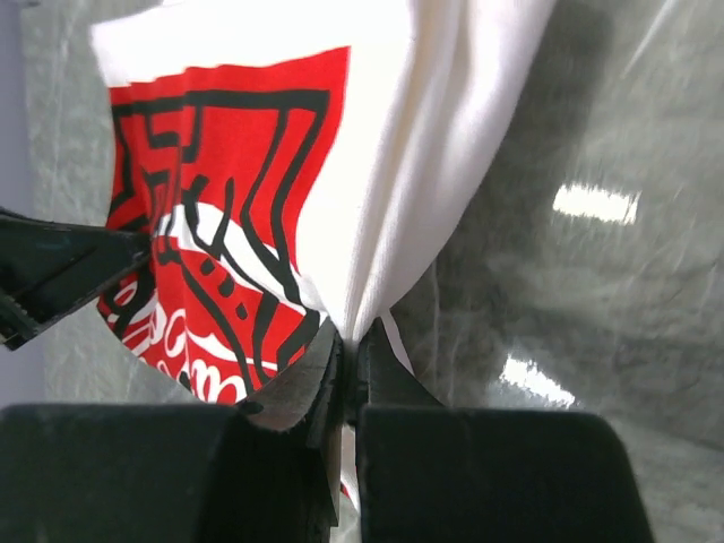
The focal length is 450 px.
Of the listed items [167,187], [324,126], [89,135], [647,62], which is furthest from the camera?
[89,135]

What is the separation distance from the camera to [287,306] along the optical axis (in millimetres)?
186

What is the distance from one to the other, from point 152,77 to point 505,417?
297 millimetres

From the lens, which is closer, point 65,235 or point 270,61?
point 270,61

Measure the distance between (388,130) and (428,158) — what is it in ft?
0.046

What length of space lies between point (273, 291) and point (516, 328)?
0.324ft

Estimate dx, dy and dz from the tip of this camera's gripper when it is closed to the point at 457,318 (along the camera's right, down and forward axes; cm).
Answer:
(3.8, 0.0, 2.1)

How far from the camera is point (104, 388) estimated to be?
0.435m

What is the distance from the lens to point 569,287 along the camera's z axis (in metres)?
0.142

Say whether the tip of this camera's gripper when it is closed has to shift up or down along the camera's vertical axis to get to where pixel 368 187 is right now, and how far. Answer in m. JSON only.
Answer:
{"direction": "up", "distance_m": 0.042}

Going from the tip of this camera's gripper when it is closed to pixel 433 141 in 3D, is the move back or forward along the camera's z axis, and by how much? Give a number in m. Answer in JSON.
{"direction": "back", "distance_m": 0.020}

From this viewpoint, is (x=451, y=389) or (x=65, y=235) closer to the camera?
(x=451, y=389)

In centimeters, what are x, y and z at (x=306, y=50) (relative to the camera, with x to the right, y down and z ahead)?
(-2.6, -8.8, 17.8)

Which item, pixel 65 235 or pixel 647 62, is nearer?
pixel 647 62

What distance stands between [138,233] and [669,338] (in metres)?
0.273

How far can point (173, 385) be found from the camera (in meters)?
0.335

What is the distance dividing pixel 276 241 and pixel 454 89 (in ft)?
0.302

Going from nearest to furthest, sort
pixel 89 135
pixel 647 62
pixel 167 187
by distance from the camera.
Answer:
pixel 647 62 < pixel 167 187 < pixel 89 135

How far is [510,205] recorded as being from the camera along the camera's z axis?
0.152 metres

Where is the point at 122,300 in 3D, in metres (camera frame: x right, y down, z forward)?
(-0.153, 0.019, 0.272)

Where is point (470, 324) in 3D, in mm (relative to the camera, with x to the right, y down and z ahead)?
(37, 21, 167)

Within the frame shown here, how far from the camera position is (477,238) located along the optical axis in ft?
0.528

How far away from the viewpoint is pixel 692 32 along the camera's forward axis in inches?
4.52

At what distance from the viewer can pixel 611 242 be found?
0.436 ft

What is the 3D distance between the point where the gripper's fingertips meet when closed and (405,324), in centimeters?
4.2

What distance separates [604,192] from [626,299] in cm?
3.2

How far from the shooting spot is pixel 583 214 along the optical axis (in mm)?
137
